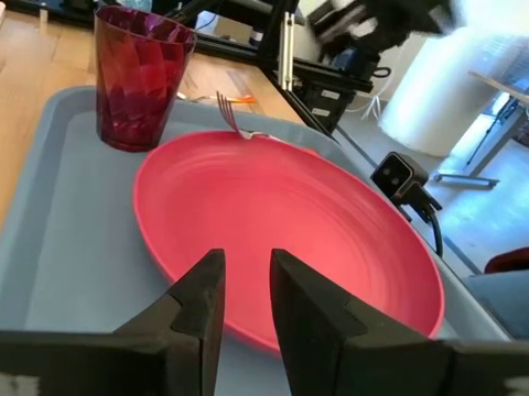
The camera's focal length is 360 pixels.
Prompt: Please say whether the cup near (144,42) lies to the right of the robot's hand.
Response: no

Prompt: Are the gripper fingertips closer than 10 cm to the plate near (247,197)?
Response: no

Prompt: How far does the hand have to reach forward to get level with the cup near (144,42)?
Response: That'd be 21.6 cm.

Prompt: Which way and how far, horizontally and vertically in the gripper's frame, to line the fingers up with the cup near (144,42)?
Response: To center the cup near (144,42) on the tool axis, the gripper moves 6.6 cm left and 7.9 cm up.

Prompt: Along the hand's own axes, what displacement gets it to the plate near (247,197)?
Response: It's 2.2 cm right, 5.8 cm down and 22.7 cm forward.

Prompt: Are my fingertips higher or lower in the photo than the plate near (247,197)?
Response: In the photo, the fingertips appear lower than the plate near (247,197).

